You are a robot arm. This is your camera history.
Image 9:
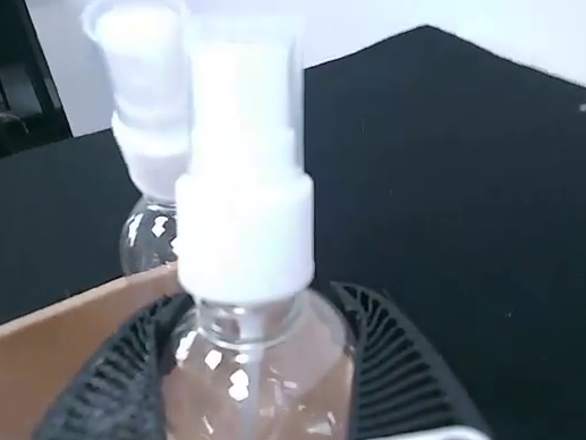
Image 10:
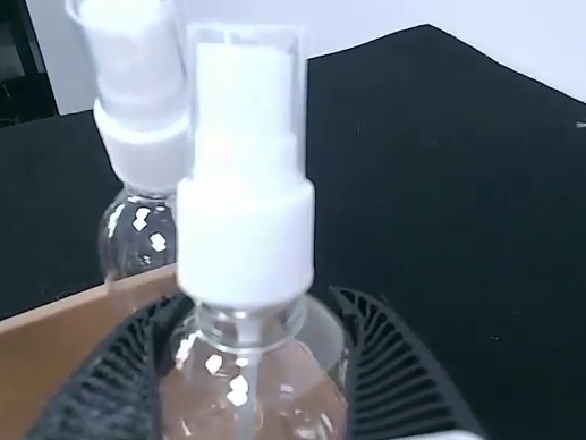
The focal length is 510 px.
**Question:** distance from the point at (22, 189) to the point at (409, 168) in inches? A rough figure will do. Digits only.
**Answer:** 8

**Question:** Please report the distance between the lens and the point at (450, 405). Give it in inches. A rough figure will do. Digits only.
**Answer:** 3

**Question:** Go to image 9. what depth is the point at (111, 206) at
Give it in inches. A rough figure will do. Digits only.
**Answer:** 11

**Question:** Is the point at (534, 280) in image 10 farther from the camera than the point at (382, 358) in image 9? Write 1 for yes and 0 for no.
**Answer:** 1

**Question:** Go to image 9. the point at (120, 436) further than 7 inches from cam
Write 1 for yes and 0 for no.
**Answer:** 0

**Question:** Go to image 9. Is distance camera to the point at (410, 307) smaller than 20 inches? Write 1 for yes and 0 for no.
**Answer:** 1

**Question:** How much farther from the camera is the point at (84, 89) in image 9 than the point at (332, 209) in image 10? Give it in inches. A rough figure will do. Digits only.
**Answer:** 48

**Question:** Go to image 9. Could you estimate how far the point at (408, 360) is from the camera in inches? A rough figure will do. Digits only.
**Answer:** 4

